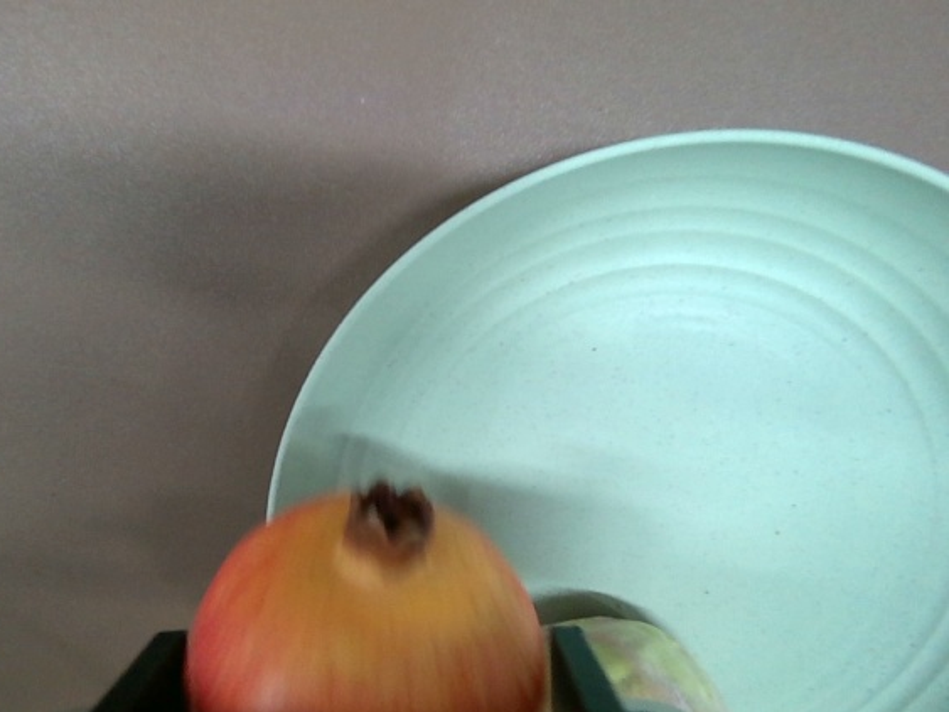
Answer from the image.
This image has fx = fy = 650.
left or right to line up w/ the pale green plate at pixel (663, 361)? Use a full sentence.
To bring the tool in line with the pale green plate at pixel (663, 361), nudge it right.
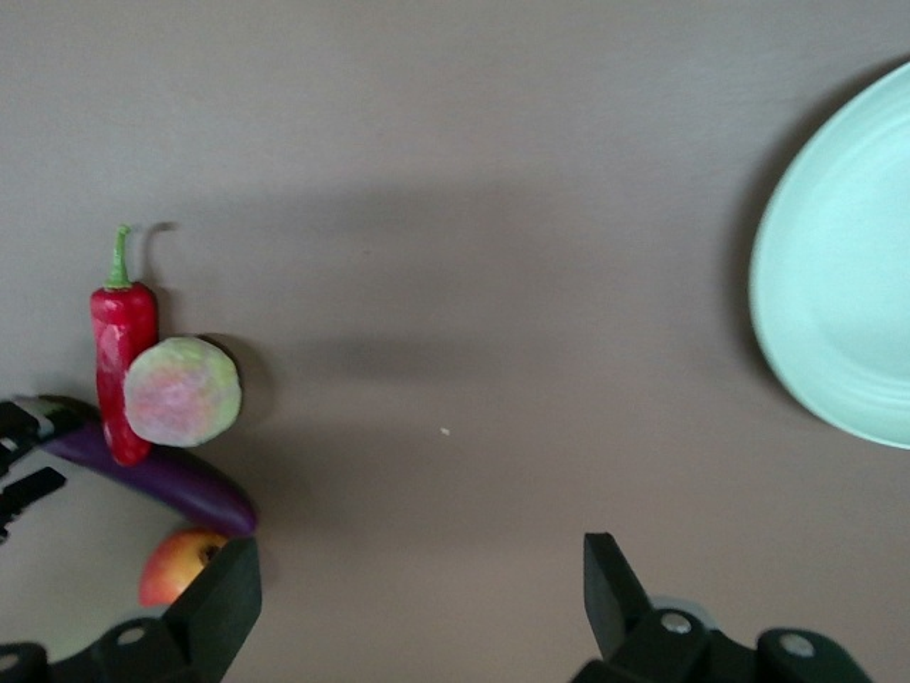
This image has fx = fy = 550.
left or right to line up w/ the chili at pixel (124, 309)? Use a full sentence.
To bring the tool in line with the chili at pixel (124, 309), nudge it left.
